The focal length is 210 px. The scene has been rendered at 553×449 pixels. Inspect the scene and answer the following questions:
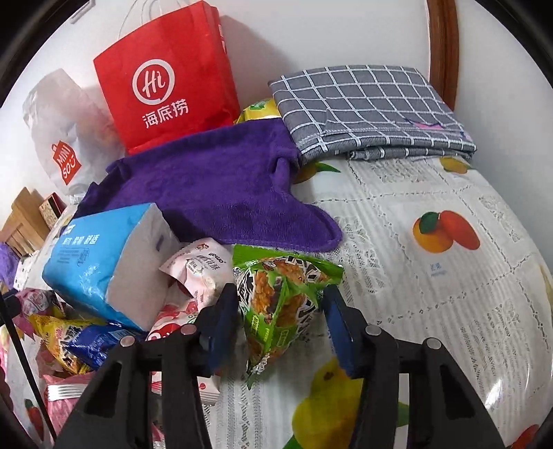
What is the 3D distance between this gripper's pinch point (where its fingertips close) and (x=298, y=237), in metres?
0.047

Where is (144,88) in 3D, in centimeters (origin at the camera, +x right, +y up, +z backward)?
(-22.5, 24.2, -23.5)

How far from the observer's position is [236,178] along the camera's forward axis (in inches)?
9.54

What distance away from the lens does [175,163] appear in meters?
0.304

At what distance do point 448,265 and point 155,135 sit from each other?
449 millimetres

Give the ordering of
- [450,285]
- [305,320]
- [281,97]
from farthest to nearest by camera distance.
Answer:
[281,97] → [450,285] → [305,320]

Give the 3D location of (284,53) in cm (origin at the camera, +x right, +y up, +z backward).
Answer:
(0.8, 35.0, -30.0)

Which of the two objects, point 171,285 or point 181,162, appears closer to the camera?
point 171,285

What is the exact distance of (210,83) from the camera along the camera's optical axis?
254 millimetres

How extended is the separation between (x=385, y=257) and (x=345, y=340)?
9.3 centimetres

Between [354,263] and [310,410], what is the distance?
10.4 centimetres

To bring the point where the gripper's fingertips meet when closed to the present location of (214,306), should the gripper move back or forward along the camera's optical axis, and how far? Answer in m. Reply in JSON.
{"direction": "back", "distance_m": 0.038}

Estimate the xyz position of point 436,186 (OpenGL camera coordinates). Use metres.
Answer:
(0.182, 0.057, -0.196)

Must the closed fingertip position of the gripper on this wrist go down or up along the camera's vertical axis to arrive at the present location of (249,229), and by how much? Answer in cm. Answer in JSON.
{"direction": "up", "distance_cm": 4.1}

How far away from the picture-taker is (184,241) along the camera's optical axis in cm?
18.5

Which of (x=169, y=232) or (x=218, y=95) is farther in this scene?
(x=218, y=95)

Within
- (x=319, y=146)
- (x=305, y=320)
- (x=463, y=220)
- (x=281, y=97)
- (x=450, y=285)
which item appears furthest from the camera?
(x=281, y=97)

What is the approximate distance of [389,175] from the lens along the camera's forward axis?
0.218m

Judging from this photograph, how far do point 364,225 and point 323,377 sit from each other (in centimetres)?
12.3

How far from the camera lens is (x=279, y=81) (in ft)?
1.021

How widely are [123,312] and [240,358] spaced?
0.081 metres

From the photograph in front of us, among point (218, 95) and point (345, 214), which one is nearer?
point (345, 214)

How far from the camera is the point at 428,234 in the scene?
153mm

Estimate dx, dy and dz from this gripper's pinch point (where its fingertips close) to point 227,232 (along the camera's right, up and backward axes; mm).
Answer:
(-45, 39, -42)

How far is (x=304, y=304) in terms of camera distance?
90 millimetres

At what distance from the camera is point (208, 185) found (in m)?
0.244

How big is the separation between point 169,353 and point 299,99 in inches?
13.51
